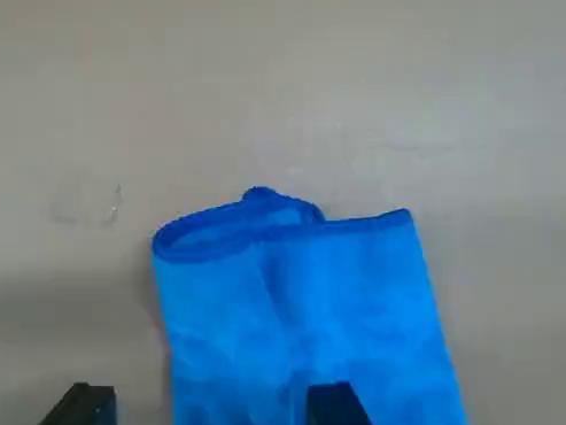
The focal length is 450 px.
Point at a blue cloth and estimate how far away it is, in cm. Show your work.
Location: (308, 352)
Edge pixels: (171, 368), (444, 337)
Span in the image = √((444 − 171)² + (368 − 337)²) = 275 px
True span ≈ 11.6 cm
Distance from the camera = focal length × true span ÷ span in the image = 450 × 11.6 ÷ 275 = 19.0 cm
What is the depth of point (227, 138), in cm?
19.8
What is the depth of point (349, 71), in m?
0.198
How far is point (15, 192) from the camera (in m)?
0.197
